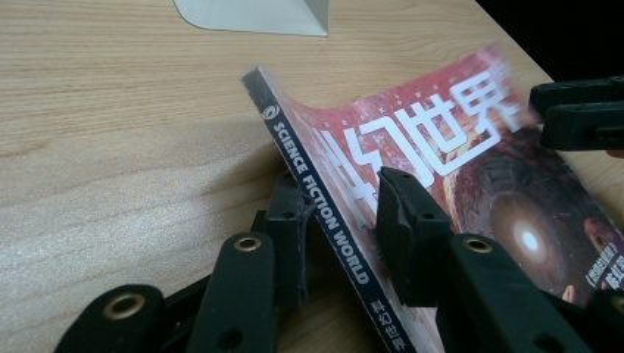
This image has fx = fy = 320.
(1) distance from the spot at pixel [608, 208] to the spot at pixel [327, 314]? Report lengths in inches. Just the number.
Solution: 10.5
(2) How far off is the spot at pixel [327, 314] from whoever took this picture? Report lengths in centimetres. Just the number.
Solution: 10.3
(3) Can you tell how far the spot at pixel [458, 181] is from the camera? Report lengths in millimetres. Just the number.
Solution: 157
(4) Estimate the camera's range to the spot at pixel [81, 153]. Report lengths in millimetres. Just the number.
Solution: 96
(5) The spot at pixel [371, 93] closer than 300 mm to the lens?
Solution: Yes.
